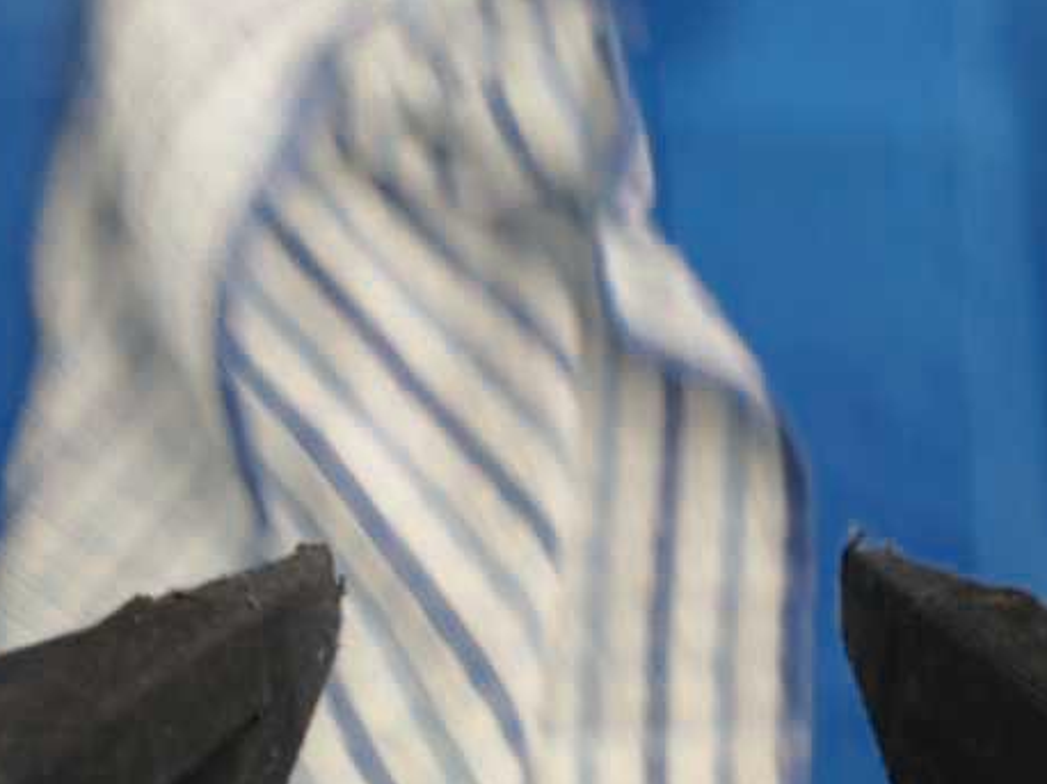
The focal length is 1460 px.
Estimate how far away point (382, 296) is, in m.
0.315
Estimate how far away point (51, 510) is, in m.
0.312
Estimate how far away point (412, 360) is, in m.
0.309
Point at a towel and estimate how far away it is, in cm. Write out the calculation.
Pixel: (366, 307)
Edge pixels: (3, 505), (805, 505)
Size in the image = 805 - 3 = 802 px
True size ~ 17.4 cm
Distance from the camera = focal length * true size / size in the image = 1460 * 17.4 / 802 = 31.7 cm
